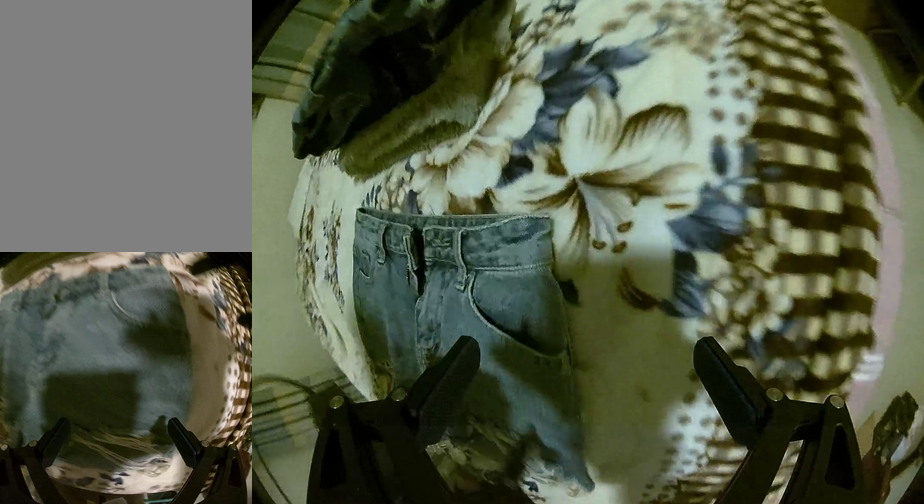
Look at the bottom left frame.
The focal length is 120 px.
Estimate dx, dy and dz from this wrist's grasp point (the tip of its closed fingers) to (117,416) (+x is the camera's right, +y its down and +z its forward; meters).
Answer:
(-0.003, 0.016, 0.036)

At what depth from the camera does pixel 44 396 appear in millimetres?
162

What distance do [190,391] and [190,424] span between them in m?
0.06

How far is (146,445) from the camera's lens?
0.17 m

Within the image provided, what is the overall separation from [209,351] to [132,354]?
135 millimetres

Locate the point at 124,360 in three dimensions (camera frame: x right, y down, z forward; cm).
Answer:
(-0.2, -2.4, 16.1)

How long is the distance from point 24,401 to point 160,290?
324 millimetres

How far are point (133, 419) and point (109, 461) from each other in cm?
9.2

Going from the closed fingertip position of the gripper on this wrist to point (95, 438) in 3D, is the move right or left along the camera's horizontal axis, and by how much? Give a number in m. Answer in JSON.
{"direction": "left", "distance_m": 0.038}

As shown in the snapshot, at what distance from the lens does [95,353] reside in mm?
160

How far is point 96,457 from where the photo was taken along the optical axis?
167 millimetres

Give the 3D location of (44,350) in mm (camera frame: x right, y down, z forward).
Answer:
(-133, -48, 159)

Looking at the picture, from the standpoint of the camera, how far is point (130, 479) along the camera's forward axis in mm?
174

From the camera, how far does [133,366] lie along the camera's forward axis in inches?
6.36

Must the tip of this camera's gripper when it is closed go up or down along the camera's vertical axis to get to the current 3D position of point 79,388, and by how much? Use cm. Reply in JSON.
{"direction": "up", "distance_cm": 2.5}

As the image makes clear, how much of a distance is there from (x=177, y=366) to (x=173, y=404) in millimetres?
58

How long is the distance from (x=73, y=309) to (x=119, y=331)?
89 mm

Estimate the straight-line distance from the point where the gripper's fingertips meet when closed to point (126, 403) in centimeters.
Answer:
3.7

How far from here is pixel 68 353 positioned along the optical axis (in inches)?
6.30

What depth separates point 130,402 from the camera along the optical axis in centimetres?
16.4

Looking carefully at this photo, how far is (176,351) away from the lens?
161 millimetres

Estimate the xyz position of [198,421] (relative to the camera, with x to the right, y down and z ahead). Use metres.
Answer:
(0.128, 0.074, 0.170)
